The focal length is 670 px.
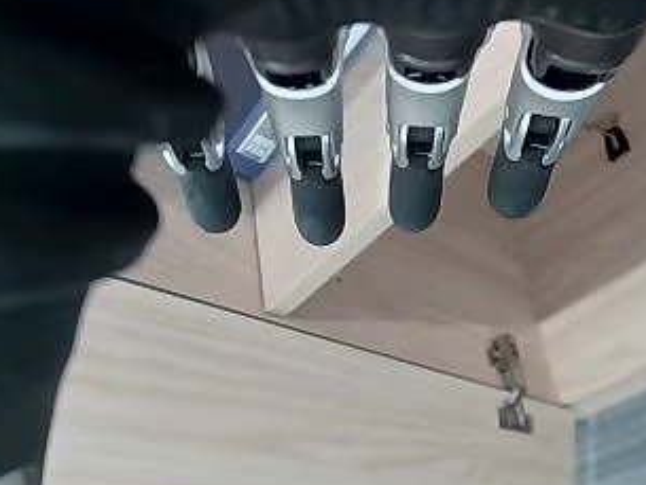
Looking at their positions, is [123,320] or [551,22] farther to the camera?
[123,320]

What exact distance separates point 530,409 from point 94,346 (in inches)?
17.53

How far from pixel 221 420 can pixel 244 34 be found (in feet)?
1.239

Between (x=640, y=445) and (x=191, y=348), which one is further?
(x=640, y=445)

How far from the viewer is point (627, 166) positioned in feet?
2.337

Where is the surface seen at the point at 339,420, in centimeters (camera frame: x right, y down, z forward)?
(1.3, 13.6, 49.8)

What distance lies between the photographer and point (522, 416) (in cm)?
64.2

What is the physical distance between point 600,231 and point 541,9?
0.680 meters

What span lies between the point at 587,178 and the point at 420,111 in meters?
0.645

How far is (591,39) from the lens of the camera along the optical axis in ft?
0.352

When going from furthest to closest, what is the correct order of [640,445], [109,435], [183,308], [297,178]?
1. [640,445]
2. [183,308]
3. [109,435]
4. [297,178]

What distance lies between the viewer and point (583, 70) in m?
0.127

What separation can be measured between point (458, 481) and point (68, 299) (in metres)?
0.561

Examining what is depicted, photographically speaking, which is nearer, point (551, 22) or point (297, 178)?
point (551, 22)

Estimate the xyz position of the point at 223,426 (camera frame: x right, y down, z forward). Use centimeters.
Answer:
(-6.8, 12.3, 43.1)

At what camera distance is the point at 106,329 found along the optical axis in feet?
1.308

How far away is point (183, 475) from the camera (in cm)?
40.1

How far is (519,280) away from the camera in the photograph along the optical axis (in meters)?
0.727

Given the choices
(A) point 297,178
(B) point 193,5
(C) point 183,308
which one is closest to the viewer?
(B) point 193,5

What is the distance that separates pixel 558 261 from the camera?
73.8cm

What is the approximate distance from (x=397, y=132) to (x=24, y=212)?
116 millimetres

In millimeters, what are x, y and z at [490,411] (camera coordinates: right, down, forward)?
(157, 159, 617)

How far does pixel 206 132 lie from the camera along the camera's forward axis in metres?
0.070
